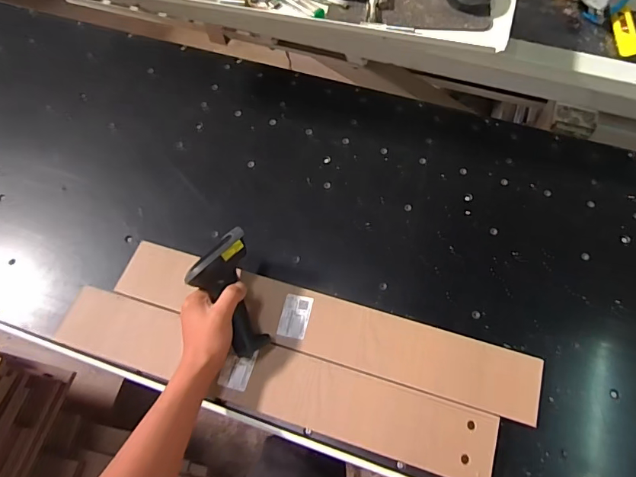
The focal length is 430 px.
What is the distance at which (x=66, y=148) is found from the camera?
843 millimetres

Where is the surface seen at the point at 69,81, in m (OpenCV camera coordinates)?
(-0.479, -0.306, 0.884)

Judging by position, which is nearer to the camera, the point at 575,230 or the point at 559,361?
the point at 559,361

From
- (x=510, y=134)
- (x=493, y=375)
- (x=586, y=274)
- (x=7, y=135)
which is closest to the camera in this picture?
(x=493, y=375)

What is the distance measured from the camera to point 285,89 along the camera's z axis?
817 millimetres

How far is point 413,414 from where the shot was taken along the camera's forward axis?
0.558 metres

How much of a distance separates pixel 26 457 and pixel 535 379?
1.243m

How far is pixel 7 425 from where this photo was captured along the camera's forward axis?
1.144 metres

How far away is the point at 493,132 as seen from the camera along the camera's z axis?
74.1cm

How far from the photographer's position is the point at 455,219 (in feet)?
2.225

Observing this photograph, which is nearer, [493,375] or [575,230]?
[493,375]

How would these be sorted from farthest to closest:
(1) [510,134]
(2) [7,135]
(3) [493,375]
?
1. (2) [7,135]
2. (1) [510,134]
3. (3) [493,375]

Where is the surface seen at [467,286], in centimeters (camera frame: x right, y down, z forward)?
(22.5, 7.1, 63.1)

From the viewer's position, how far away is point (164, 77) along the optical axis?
34.58 inches

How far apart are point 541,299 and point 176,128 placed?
0.690 metres

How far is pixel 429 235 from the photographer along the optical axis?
2.208 feet

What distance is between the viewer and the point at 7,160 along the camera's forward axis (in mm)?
834

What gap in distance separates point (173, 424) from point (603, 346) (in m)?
0.570

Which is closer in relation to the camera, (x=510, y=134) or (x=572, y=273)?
(x=572, y=273)

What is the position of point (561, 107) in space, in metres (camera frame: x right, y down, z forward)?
(0.591, -0.317, 0.985)

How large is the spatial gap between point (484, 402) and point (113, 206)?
66.6 cm

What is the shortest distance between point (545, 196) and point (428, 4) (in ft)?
1.151

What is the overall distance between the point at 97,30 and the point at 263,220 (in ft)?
1.936
